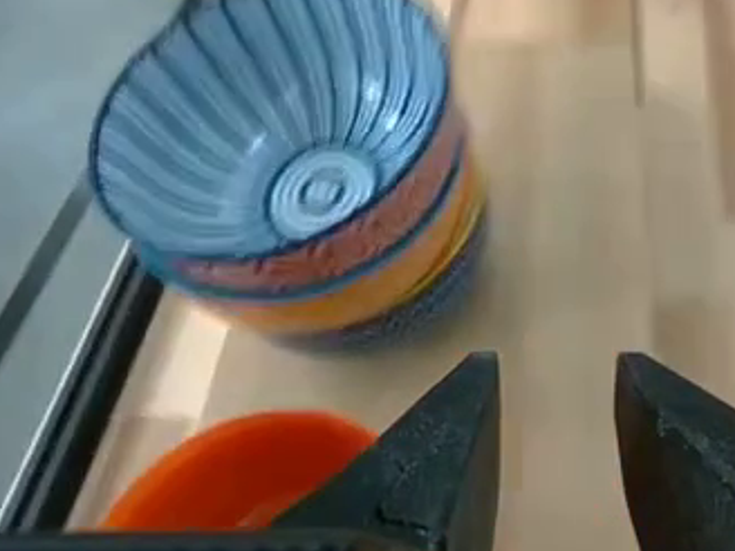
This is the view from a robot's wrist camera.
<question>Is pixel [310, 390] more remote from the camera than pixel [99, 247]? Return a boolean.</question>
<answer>false</answer>
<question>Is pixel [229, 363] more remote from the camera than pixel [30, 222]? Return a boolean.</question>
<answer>false</answer>
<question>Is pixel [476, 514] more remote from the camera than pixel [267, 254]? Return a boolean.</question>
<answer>false</answer>
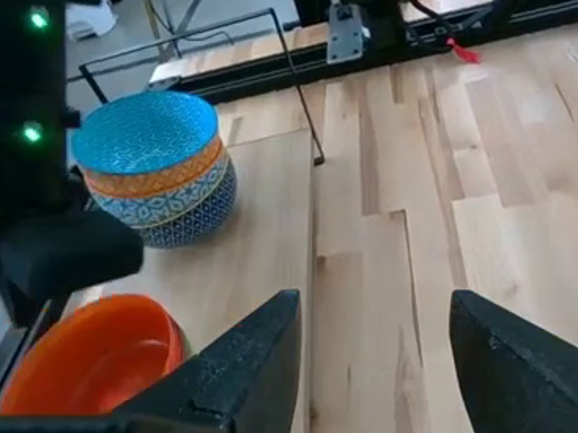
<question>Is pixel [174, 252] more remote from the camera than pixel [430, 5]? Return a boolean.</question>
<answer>false</answer>
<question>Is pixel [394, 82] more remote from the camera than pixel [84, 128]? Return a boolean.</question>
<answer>true</answer>
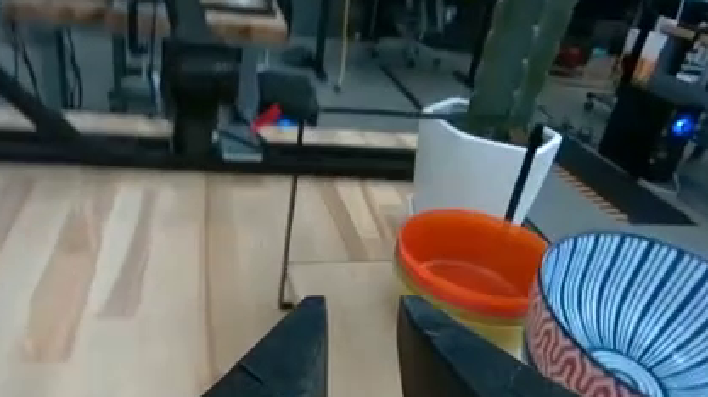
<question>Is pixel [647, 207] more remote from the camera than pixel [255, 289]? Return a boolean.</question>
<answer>true</answer>
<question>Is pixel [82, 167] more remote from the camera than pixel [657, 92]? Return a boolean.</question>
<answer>false</answer>
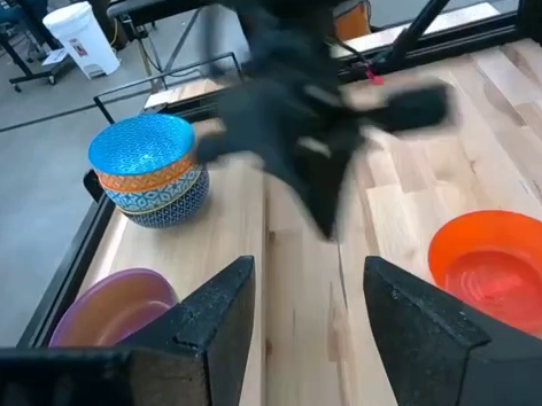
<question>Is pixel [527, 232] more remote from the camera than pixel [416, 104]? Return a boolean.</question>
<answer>true</answer>
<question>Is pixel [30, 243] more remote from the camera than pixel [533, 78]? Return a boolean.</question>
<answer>true</answer>
